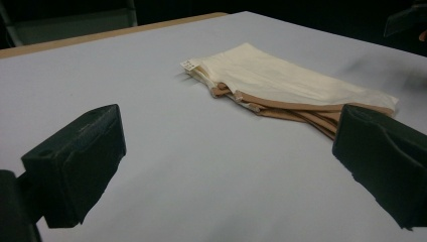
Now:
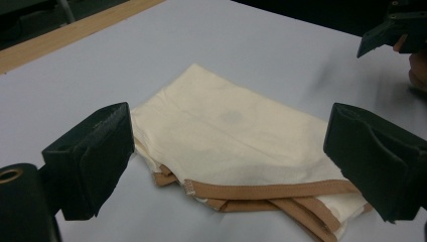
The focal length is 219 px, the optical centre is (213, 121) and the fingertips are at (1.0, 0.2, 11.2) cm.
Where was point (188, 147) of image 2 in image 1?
[239, 80]
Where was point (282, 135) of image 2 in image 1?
[313, 85]
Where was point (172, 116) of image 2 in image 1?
[228, 65]
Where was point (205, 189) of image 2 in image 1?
[250, 97]
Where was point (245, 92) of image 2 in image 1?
[284, 62]
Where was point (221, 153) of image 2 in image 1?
[263, 85]
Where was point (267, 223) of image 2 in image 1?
[295, 128]
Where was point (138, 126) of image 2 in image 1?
[203, 64]
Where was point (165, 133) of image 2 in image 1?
[222, 71]
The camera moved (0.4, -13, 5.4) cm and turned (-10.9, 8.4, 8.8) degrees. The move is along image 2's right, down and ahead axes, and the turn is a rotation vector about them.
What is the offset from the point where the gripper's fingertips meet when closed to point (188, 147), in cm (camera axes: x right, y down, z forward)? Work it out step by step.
In image 1: (239, 80)
Lens distortion: small
Corrected for the turn = (239, 80) rotated by (10.9, -8.4, -8.8) degrees = (197, 34)
Shift in y = 34 - 147 = -113 px
Pixels from centre = 34 - 121 = -87 px
Depth = (focal length * move down - pixels from centre * move ahead) / shift = (219 * (-13) - (-87) * 5.4) / (-113) = (-2847 - (-469.8)) / (-113) = -2377.2 / (-113) = 21.0 cm
Right of the camera = (x - centre x) * depth / focal length = (188 - 213) * 21.0 / 219 = -2.4 cm
Down from the camera = (y - centre y) * depth / focal length = (147 - 121) * 21.0 / 219 = 2.5 cm
Offset = (right, down, depth) - fingertips = (-2.4, 2.5, 21.0) - (1.0, 0.2, 11.2) = (-3.4, 2.3, 9.8) cm
Between the fingers? no
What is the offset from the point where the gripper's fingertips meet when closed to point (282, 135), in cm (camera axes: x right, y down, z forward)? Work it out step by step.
In image 1: (313, 85)
Lens distortion: small
Corrected for the turn = (313, 85) rotated by (10.9, -8.4, -8.8) degrees = (271, 31)
Shift in y = 31 - 135 = -104 px
Pixels from centre = 31 - 121 = -90 px
Depth = (focal length * move down - pixels from centre * move ahead) / shift = (219 * (-13) - (-90) * 5.4) / (-104) = (-2847 - (-486)) / (-104) = -2361 / (-104) = 22.7 cm
Right of the camera = (x - centre x) * depth / focal length = (282 - 213) * 22.7 / 219 = 7.2 cm
Down from the camera = (y - centre y) * depth / focal length = (135 - 121) * 22.7 / 219 = 1.5 cm
Offset = (right, down, depth) - fingertips = (7.2, 1.5, 22.7) - (1.0, 0.2, 11.2) = (6.2, 1.3, 11.5) cm
Between the fingers? no
